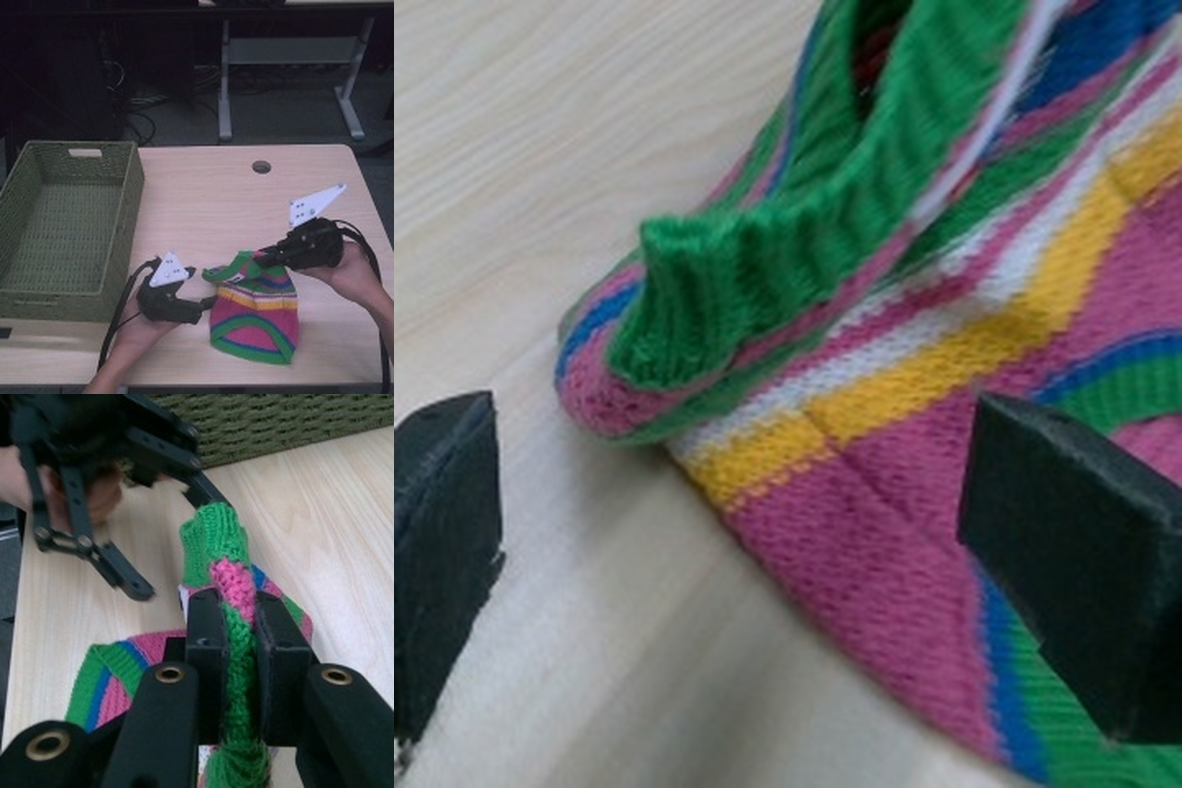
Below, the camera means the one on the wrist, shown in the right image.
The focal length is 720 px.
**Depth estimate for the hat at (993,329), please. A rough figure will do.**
8 in

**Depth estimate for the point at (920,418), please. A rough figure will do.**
7 in

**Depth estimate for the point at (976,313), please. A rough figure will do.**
8 in

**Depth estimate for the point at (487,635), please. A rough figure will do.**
5 in

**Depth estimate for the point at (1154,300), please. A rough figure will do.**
9 in

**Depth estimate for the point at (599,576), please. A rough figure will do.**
6 in

